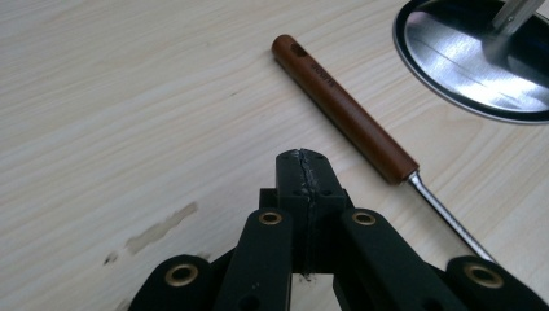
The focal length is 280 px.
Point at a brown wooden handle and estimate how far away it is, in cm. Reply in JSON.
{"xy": [343, 110], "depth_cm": 17.0}
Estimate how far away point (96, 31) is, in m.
0.219
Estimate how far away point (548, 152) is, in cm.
17.6
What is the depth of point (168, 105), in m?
0.186
